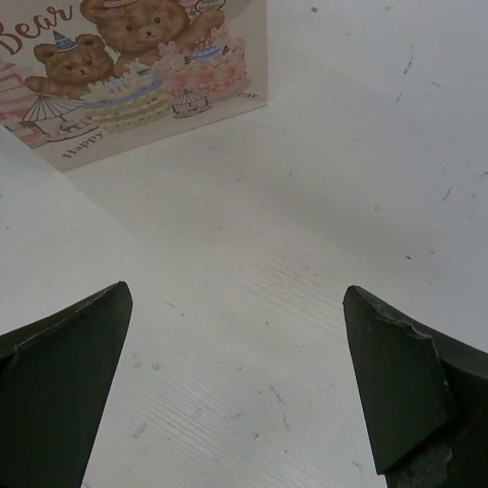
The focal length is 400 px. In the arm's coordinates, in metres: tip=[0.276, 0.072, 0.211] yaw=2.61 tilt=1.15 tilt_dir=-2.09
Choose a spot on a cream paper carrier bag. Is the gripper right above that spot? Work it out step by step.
Cream paper carrier bag: pixel (92, 80)
Spot straight below the gripper: (253, 328)
Error right in the image ≈ -0.109 m
Error up in the image ≈ 0.160 m
Image right, in the arm's axes = (cos(yaw), sin(yaw)) = (cos(2.61), sin(2.61)) = (-0.862, 0.507)
Image up, in the arm's axes = (-sin(yaw), cos(yaw)) = (-0.507, -0.862)
Move = error right × image right + error up × image up = -0.109 × (-0.862, 0.507) + 0.160 × (-0.507, -0.862) = (0.013, -0.193) m
Target = tip + move = (0.276, 0.072) + (0.013, -0.193) = (0.289, -0.121) m
Length of the move = √(0.013² + (-0.193)²) = 0.193 m
Lined up (within 0.02 m)? 0.193 ≥ 0.02, so no
